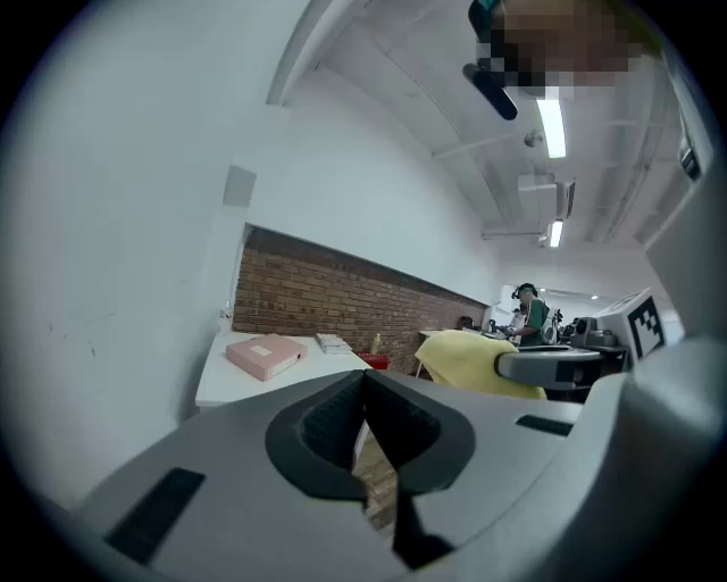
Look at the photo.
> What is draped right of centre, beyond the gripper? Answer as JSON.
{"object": "yellow cloth"}
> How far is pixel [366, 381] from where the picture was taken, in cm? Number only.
10.1
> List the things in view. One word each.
gripper, table, box, wall, cloth, person, lights, ceiling
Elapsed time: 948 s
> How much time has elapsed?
948 s
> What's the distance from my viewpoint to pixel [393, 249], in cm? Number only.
161.7
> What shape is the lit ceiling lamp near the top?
It is a long, narrow rectangle.
